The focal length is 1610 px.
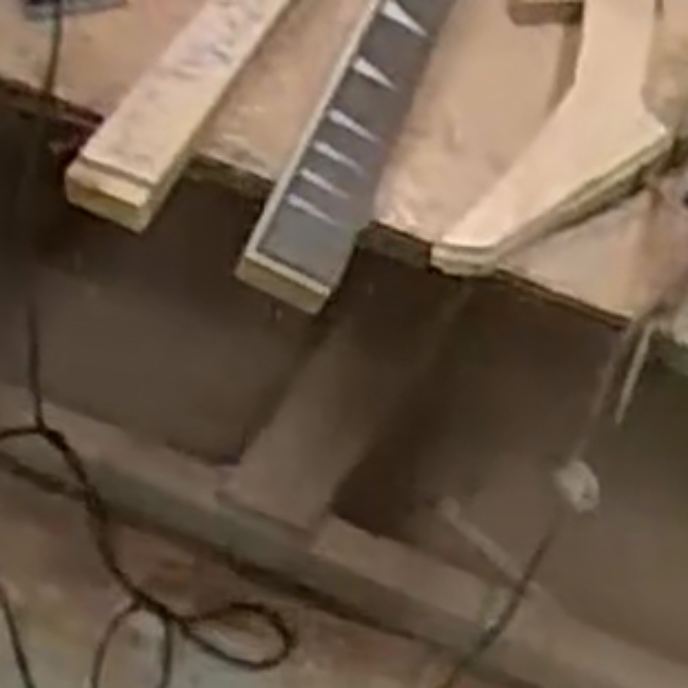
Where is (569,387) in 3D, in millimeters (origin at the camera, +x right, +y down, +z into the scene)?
(220, 42, 1591)

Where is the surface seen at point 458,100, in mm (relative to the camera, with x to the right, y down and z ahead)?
(80, -171, 1138)

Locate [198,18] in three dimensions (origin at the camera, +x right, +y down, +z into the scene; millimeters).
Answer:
(-103, -230, 1134)

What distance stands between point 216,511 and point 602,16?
59.1 centimetres

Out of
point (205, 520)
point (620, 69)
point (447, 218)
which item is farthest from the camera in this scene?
point (205, 520)

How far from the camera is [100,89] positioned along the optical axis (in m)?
1.167

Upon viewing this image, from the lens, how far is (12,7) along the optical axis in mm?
1156

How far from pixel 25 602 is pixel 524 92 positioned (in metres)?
0.763

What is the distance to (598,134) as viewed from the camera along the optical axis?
1151mm

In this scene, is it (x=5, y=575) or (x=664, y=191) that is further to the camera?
(x=5, y=575)

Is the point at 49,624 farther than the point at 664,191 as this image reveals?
Yes

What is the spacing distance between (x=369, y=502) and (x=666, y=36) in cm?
63.1

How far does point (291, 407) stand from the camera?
1.695m

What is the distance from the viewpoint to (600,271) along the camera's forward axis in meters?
1.064

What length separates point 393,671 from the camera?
1.585 m

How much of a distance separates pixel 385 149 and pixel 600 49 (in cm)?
21.5

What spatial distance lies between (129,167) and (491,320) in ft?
2.088

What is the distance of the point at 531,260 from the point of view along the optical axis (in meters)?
1.073

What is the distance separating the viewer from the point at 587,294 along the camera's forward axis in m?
1.069

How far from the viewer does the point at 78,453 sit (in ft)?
4.972

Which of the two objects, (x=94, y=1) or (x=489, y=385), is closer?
(x=94, y=1)

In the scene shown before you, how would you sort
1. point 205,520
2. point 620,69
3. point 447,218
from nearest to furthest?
point 447,218
point 620,69
point 205,520

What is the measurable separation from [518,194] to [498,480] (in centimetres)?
59.7
